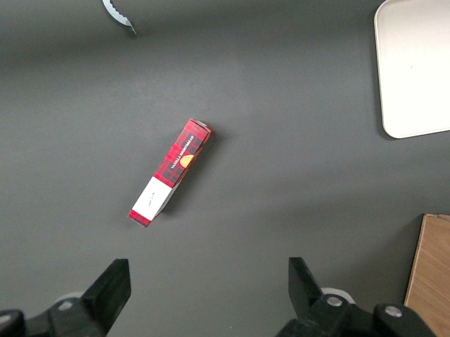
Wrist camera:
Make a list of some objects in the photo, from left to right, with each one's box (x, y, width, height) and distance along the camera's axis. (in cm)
red plaid box: [129, 119, 83, 108]; 46.6 cm
white tray: [375, 0, 75, 138]; 50.4 cm

